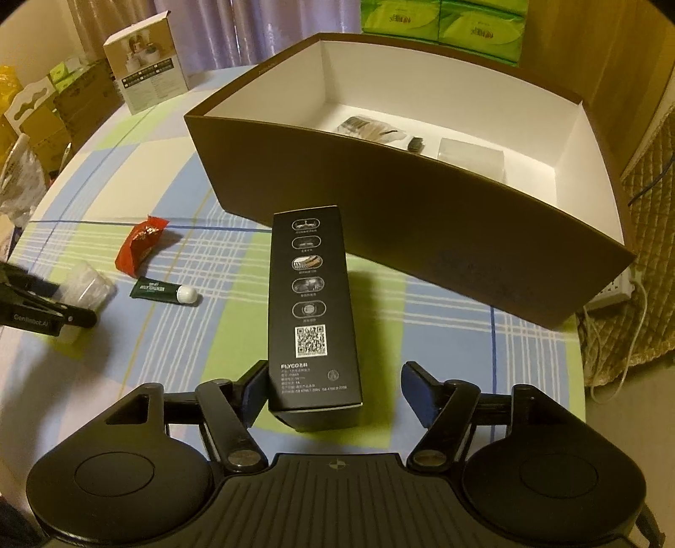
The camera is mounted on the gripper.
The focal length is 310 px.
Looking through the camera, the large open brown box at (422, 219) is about 8 inches away.
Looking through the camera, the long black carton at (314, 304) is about 6 inches away.
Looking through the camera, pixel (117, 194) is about 14 inches away.
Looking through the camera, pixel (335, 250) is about 7 inches away.
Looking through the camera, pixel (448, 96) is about 13 inches away.
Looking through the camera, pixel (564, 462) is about 2 inches away.
